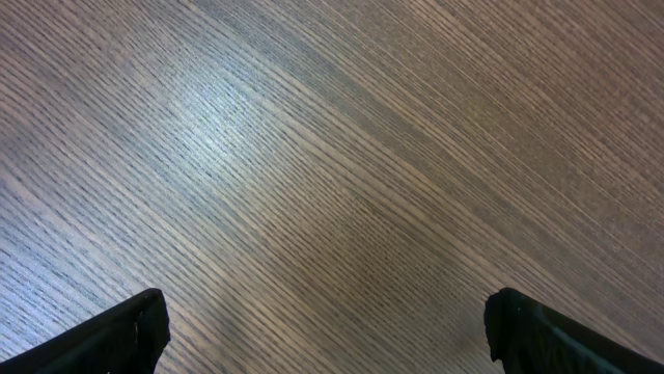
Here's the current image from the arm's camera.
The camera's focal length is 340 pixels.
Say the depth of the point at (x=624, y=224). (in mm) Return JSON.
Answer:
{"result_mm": 170}
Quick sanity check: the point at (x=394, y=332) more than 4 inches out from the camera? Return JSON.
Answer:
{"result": true}
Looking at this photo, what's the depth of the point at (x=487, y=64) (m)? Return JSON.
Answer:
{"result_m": 0.166}
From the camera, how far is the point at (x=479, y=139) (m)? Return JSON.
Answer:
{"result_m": 0.163}
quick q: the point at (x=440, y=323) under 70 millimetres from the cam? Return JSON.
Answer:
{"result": false}
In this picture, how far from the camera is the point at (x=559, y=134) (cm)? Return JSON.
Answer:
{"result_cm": 16.8}
